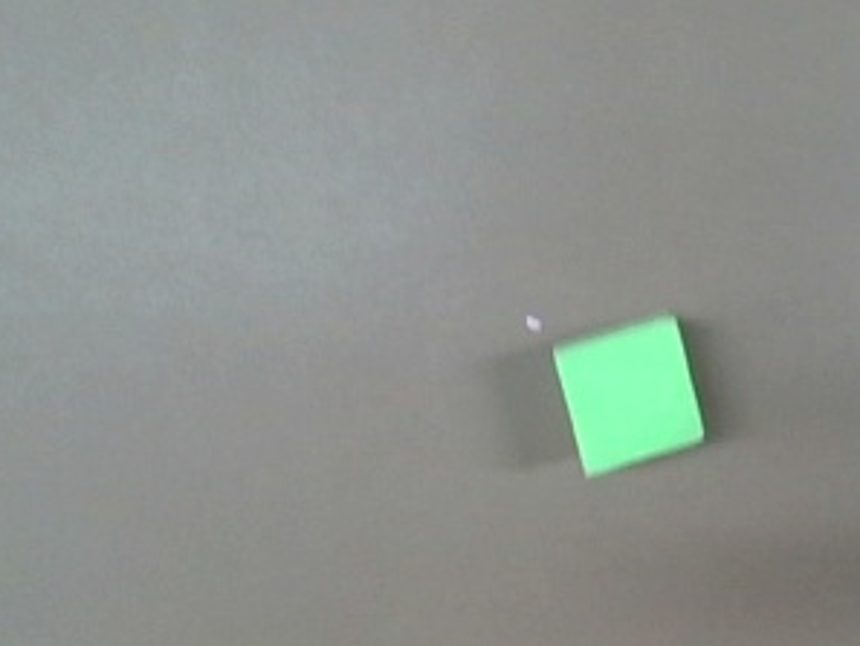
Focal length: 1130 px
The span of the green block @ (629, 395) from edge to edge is 6cm.
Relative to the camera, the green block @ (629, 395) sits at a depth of 53cm.
